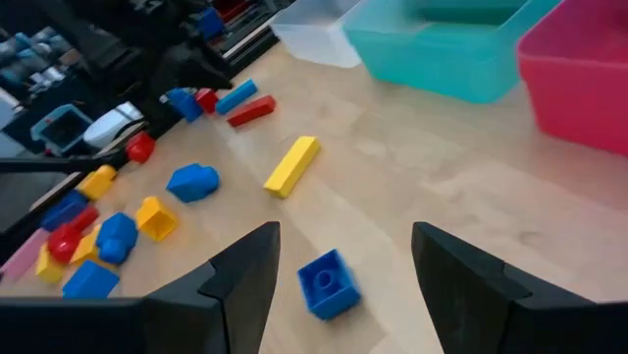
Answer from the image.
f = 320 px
Prompt: At what distance from the camera does the small blue cube located at (326, 279) appear?
Options: 0.21 m | 0.11 m
Response: 0.21 m

Prompt: Can I get the width of the small blue cube located at (326, 279)?
Options: 0.02 m | 0.03 m | 0.10 m | 0.06 m
Response: 0.03 m

Prompt: check: width of the yellow bar located at (299, 156) < 0.05 m?
Options: No | Yes
Response: Yes

Prompt: The yellow bar located at (299, 156) length?
Options: 0.03 m | 0.07 m | 0.11 m | 0.05 m
Response: 0.07 m

Prompt: The small blue cube located at (326, 279) from the pink bar located at (23, 259), distance?
Options: 0.53 m | 0.26 m | 2.17 m | 1.07 m
Response: 0.53 m

Prompt: The red block located at (260, 107) and the yellow bar located at (299, 156): which is further from the camera?
Options: the yellow bar | the red block
Response: the red block

